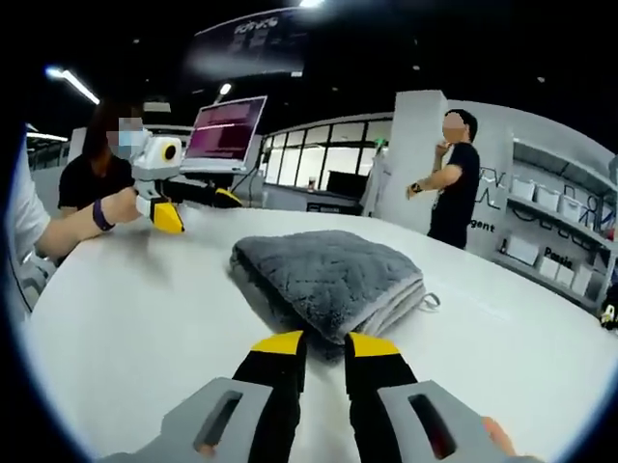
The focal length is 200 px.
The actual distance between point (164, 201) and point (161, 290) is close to 10.7 cm.
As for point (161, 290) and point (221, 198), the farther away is point (221, 198).
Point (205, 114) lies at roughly 60.2 cm from the camera.
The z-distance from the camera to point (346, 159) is 419.2 cm.
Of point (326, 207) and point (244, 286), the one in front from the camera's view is point (244, 286).
